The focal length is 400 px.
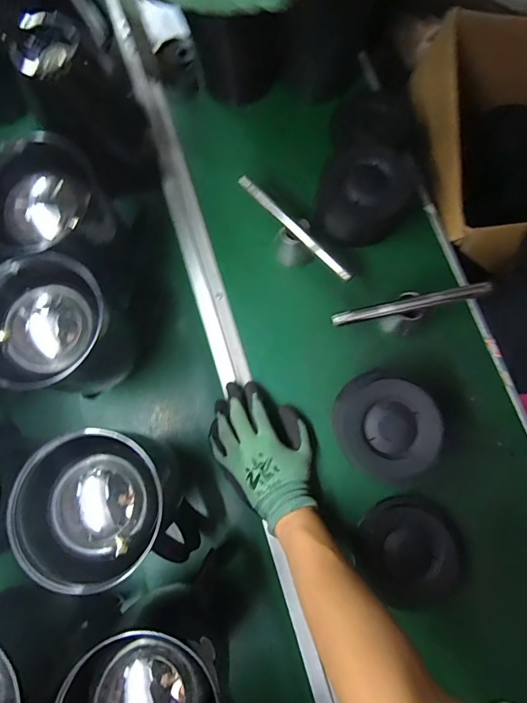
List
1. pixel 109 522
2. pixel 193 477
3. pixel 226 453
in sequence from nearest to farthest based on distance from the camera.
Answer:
pixel 109 522, pixel 226 453, pixel 193 477

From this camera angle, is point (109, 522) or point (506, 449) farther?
point (506, 449)

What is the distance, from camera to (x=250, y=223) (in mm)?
580

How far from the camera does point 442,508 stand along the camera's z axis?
50.4 centimetres

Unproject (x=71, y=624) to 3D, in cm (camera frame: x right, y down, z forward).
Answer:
(-19.3, 27.4, 42.0)

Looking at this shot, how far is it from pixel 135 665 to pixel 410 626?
0.301 metres

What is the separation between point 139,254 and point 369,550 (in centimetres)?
47.7

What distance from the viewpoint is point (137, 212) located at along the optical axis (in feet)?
1.766

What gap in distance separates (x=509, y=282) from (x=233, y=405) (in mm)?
412

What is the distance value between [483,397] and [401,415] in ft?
0.541

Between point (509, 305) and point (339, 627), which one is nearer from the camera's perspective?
point (339, 627)

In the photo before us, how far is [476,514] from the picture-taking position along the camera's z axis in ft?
1.647

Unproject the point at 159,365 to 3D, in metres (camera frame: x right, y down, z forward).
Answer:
(-0.145, 0.019, 0.564)

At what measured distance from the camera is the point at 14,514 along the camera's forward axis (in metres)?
0.347

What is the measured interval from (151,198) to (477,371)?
521 millimetres

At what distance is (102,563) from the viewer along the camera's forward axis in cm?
37.8

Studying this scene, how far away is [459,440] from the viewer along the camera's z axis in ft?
1.743

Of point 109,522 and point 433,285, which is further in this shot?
point 433,285

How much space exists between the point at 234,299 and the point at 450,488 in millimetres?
384

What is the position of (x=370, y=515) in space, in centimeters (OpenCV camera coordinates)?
(13.4, 20.4, 50.4)

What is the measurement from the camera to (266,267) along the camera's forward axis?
578 millimetres

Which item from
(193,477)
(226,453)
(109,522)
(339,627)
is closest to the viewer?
(339,627)

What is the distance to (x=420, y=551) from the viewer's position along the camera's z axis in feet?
1.590
